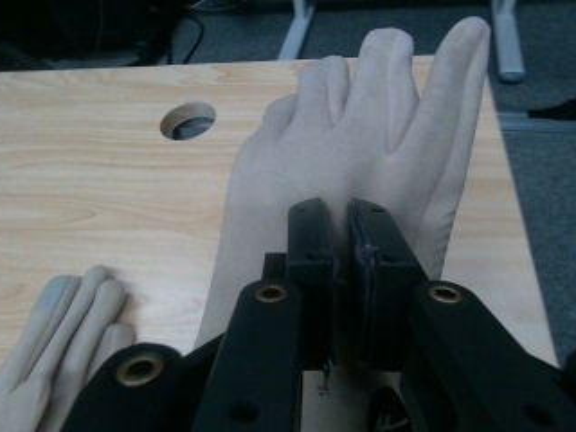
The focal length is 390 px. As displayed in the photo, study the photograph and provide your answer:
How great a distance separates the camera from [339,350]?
8.3 centimetres

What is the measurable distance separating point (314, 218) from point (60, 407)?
0.19 metres

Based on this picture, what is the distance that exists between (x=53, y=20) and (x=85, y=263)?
1.45 m

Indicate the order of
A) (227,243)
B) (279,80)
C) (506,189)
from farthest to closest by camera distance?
(279,80) > (506,189) > (227,243)

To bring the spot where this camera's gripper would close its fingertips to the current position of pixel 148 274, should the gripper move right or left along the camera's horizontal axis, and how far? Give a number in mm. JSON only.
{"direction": "left", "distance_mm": 101}

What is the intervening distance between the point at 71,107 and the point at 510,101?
1.18 meters

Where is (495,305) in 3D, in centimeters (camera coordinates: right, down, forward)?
(11.3, 4.8, 20.9)

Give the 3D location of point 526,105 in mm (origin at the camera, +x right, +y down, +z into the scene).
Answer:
(704, -327, 1131)

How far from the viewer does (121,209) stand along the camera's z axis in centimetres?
29.1

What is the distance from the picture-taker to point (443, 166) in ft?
0.36

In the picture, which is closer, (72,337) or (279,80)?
(72,337)

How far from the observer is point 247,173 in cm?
12.6

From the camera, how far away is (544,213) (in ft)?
3.00

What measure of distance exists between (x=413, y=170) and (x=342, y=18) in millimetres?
1664

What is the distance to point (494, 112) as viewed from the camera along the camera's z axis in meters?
0.29

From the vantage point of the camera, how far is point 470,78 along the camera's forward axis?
0.13 meters

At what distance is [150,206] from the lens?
0.947ft

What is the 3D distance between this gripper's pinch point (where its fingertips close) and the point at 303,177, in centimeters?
1.9

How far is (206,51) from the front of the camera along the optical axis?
158.0 cm

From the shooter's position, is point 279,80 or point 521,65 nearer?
point 279,80

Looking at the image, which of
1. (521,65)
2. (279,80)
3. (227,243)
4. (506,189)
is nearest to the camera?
(227,243)

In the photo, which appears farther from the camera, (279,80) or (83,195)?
(279,80)

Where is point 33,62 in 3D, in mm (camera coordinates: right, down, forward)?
(-891, -539, 1379)

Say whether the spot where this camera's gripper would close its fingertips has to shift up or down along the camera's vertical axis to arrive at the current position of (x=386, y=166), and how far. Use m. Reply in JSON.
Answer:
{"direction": "up", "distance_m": 0.021}

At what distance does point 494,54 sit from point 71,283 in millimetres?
1440

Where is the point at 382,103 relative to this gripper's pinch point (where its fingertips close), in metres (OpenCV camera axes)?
(0.020, -0.044, 0.017)

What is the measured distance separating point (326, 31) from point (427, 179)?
158.9 centimetres
